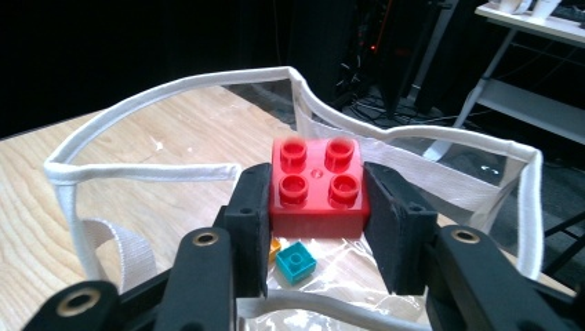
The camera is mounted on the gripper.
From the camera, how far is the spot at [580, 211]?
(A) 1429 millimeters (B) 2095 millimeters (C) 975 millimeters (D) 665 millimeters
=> A
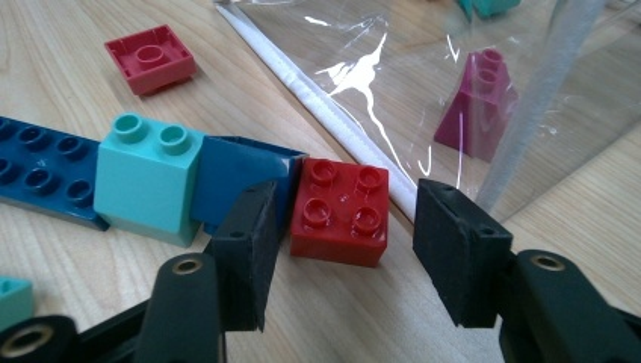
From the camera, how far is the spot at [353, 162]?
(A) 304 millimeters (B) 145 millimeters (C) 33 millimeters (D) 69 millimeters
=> B
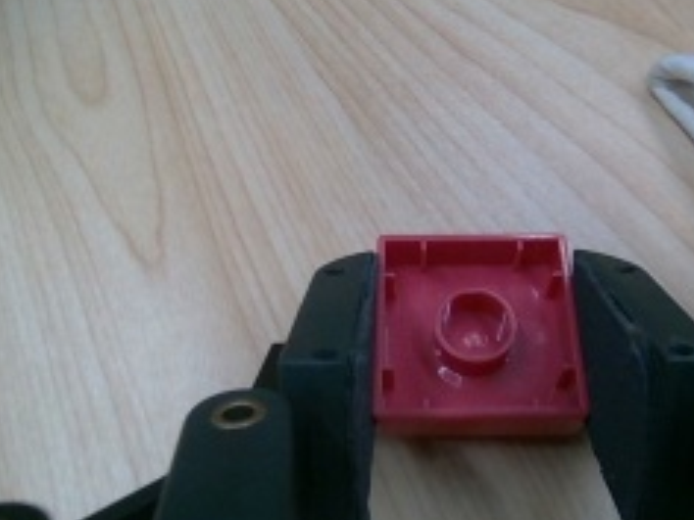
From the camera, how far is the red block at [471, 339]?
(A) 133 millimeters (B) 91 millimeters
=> B
